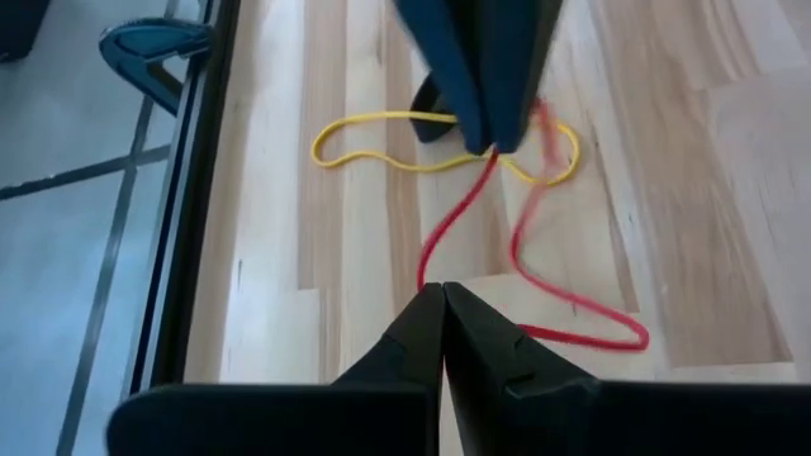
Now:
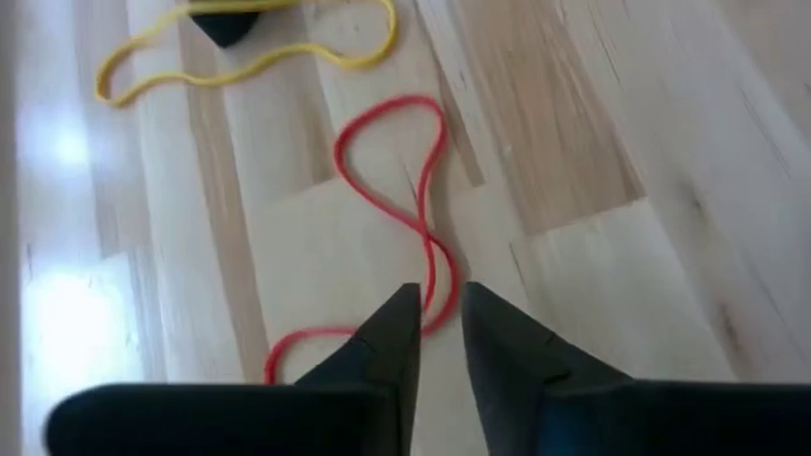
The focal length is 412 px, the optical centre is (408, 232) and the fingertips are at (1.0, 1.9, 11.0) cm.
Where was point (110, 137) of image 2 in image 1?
[317, 191]
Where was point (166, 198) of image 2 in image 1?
[358, 252]
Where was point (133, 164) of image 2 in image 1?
[333, 216]
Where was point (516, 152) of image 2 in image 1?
[671, 293]
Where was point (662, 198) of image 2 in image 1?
[803, 364]
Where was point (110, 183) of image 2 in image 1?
[312, 226]
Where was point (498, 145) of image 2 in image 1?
[656, 283]
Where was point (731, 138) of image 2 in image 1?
out of view
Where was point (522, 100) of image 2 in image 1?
[684, 249]
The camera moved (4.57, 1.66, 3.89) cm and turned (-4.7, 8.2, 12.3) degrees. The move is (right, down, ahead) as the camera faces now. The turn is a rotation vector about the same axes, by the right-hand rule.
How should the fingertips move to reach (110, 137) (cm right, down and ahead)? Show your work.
Match in image 1: (317, 191)
Lens distortion: small
Corrected for the turn = (317, 191) rotated by (4.7, -8.2, -12.3) degrees = (241, 182)
Disparity in x = 241 - 110 = 131 px
Pixels from centre = 241 - 408 = -167 px
Depth = (focal length * move right - pixels from centre * move ahead) / disparity = (412 * 4.57 - (-167) * 3.89) / 131 = (1882.84 - (-649.63)) / 131 = 2532.47 / 131 = 19.3 cm
Right of the camera = (x - centre x) * depth / focal length = (110 - 408) * 19.3 / 412 = -14.0 cm
Down from the camera = (y - centre y) * depth / focal length = (137 - 232) * 19.3 / 412 = -4.5 cm
Offset = (right, down, depth) - fingertips = (-14.0, -4.5, 19.3) - (1.0, 1.9, 11.0) = (-15.0, -6.4, 8.3) cm
Is that point where the fingertips would close? no
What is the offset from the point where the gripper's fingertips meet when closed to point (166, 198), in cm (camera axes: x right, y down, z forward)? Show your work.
Match in image 1: (358, 252)
Lens distortion: small
Corrected for the turn = (358, 252) rotated by (4.7, -8.2, -12.3) degrees = (299, 235)
Disparity in x = 299 - 166 = 133 px
Pixels from centre = 299 - 408 = -109 px
Depth = (focal length * move right - pixels from centre * move ahead) / disparity = (412 * 4.57 - (-109) * 3.89) / 133 = (1882.84 - (-424.01)) / 133 = 2306.85 / 133 = 17.3 cm
Right of the camera = (x - centre x) * depth / focal length = (166 - 408) * 17.3 / 412 = -10.2 cm
Down from the camera = (y - centre y) * depth / focal length = (198 - 232) * 17.3 / 412 = -1.4 cm
Offset = (right, down, depth) - fingertips = (-10.2, -1.4, 17.3) - (1.0, 1.9, 11.0) = (-11.2, -3.3, 6.3) cm
Is that point where the fingertips would close? no
